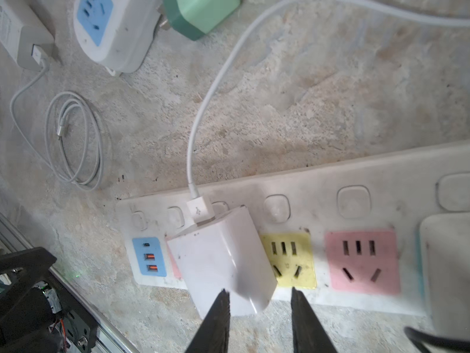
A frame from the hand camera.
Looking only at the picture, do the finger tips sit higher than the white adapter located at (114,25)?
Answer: No.
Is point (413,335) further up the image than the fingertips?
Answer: No.
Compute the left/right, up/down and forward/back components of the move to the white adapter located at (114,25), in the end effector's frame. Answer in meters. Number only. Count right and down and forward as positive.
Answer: -0.115, -0.124, 0.125
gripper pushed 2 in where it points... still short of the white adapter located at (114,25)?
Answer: Yes.
